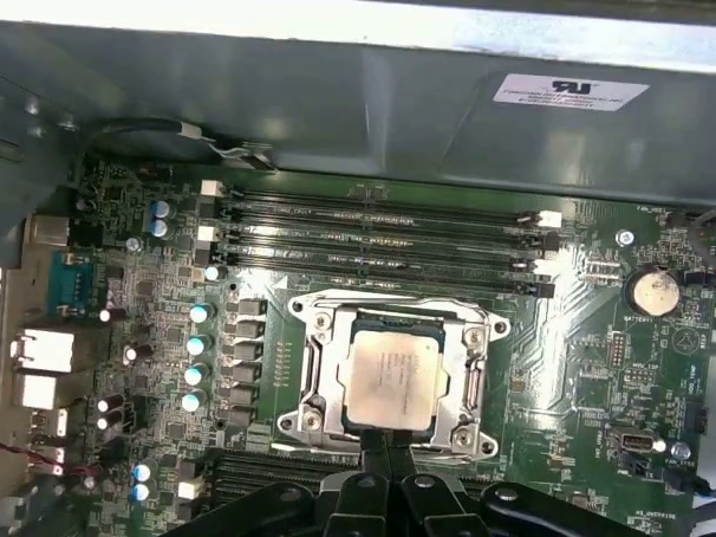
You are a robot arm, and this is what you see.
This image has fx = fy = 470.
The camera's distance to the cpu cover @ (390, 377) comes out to 210 mm.
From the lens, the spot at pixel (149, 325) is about 223 mm away.
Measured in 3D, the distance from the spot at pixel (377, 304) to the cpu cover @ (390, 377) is 33 mm.
